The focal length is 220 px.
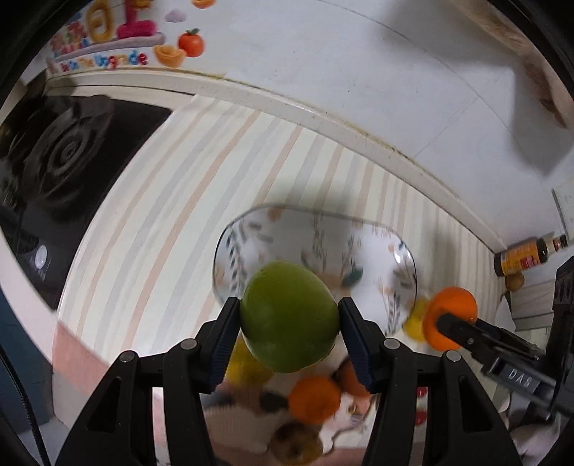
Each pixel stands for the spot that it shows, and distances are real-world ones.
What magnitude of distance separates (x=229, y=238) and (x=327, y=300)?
175 mm

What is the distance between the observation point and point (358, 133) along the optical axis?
32.7cm

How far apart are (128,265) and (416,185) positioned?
0.501m

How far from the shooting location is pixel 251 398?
0.719ft

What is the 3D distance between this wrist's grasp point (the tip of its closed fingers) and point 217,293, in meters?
0.121

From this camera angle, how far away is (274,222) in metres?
0.275

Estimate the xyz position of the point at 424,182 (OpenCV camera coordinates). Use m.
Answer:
(0.260, -0.116, 0.354)

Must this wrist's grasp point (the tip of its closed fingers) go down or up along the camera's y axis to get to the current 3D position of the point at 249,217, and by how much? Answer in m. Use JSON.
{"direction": "up", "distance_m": 0.066}

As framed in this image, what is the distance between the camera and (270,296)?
0.320ft

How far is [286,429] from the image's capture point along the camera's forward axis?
8.34 inches

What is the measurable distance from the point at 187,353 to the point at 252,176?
27.6 cm

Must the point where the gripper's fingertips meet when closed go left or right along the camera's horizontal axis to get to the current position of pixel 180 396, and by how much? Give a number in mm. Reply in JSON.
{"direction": "left", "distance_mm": 31}

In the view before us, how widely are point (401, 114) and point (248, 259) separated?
12.32 inches

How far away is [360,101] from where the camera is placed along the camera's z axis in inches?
10.90

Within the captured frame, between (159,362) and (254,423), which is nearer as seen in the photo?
(159,362)

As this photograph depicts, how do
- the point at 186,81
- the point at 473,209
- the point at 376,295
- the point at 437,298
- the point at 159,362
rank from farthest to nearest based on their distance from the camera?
the point at 473,209 > the point at 186,81 > the point at 376,295 > the point at 437,298 > the point at 159,362

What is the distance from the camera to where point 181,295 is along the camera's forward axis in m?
0.239

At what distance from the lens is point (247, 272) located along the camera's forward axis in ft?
0.841

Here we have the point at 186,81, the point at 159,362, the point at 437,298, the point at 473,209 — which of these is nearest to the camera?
the point at 159,362

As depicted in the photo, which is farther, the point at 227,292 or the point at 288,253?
the point at 288,253

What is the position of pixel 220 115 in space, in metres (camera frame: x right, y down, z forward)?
(-0.120, -0.226, 0.329)

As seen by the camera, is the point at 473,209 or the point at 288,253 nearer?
the point at 288,253

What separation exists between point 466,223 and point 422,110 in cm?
29.3

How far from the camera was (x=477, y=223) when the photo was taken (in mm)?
364

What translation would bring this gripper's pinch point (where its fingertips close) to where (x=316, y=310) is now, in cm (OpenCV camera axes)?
(1.3, -0.4, -3.5)

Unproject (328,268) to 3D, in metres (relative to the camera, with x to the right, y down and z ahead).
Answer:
(0.052, 0.032, 0.282)

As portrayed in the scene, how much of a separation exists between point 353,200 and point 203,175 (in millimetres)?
229
